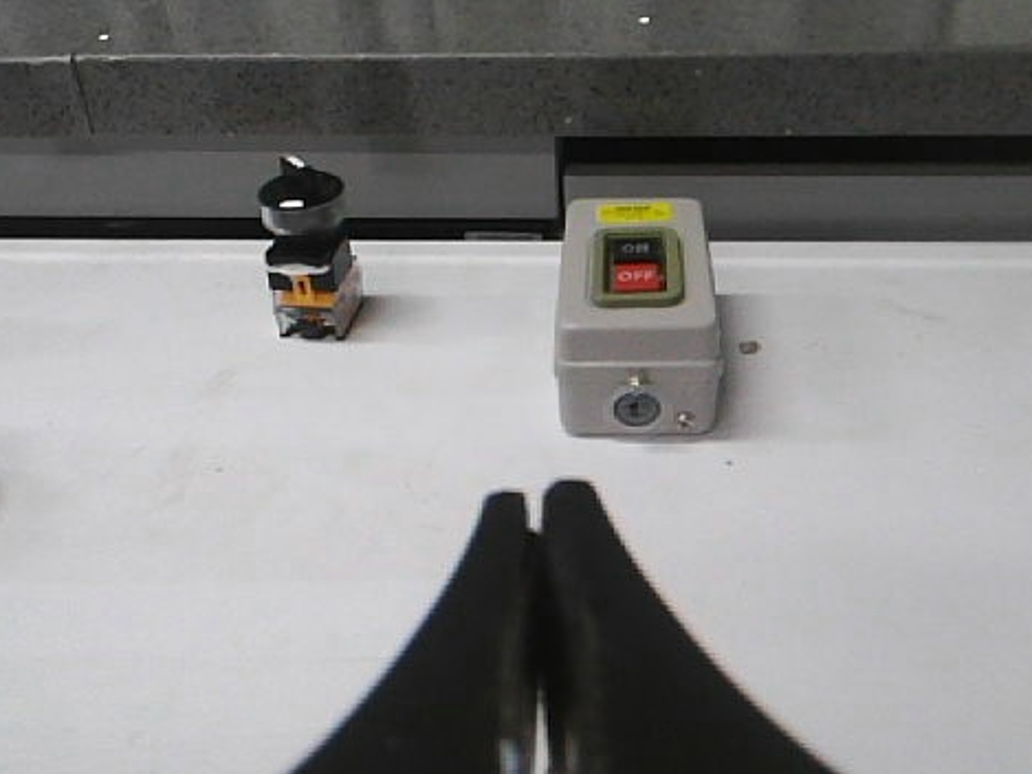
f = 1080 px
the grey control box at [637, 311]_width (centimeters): 5.4
